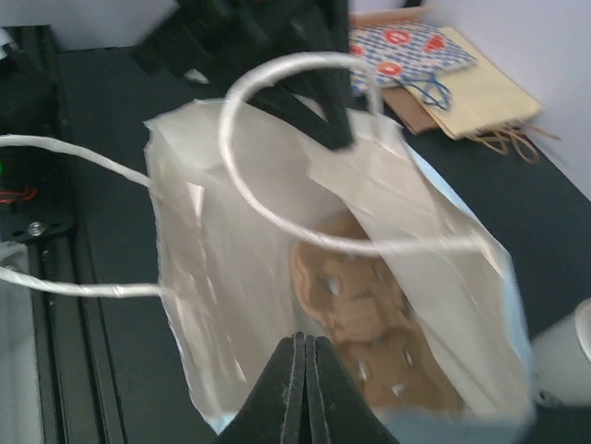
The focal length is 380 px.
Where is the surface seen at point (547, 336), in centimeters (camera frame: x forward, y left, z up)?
(38.2, -25.4, -11.6)

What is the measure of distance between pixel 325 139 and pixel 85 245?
32.9 cm

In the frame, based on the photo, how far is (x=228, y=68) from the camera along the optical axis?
0.516 feet

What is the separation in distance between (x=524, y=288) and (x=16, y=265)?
0.585m

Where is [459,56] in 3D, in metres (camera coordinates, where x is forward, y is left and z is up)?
(0.712, -0.308, 0.311)

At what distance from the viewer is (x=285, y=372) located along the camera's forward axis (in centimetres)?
7.5

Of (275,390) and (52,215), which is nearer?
(275,390)

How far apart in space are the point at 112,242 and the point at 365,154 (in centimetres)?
32.7

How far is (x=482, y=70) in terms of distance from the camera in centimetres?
71.3

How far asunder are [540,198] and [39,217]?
683 millimetres

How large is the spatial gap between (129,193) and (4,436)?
0.859 feet

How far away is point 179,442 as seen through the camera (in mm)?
327

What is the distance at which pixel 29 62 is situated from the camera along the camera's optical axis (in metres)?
0.346

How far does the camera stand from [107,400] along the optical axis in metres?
0.334

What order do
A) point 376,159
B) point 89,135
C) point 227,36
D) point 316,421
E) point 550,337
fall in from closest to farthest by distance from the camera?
point 316,421 → point 227,36 → point 376,159 → point 550,337 → point 89,135

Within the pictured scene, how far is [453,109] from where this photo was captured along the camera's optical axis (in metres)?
0.634

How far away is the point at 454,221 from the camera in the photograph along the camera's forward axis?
0.559 feet

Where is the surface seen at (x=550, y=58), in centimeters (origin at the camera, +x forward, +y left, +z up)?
(64.0, -43.1, 27.6)

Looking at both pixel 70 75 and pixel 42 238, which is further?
pixel 70 75

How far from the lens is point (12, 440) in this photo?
307 millimetres

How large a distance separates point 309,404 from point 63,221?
16.94 inches

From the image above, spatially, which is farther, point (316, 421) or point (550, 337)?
point (550, 337)

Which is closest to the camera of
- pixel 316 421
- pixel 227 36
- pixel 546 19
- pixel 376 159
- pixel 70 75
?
pixel 316 421
